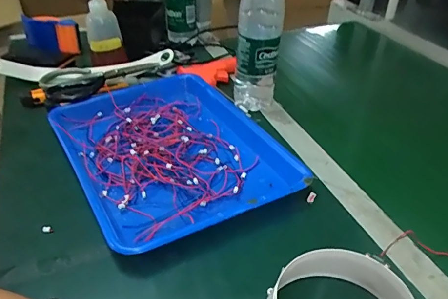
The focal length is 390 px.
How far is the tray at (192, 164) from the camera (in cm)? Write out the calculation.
Endpoints: (104, 238), (299, 160)
True span ≈ 29.2 cm
Span in the image = sqrt((299 - 104)^2 + (238 - 160)^2) = 210 px
Depth = focal length * true span / span in the image = 390 * 29.2 / 210 = 54.2 cm
